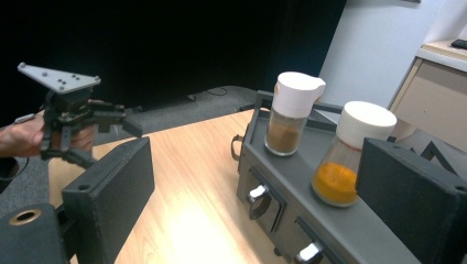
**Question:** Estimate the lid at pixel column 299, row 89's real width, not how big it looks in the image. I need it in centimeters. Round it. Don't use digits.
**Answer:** Six centimetres.

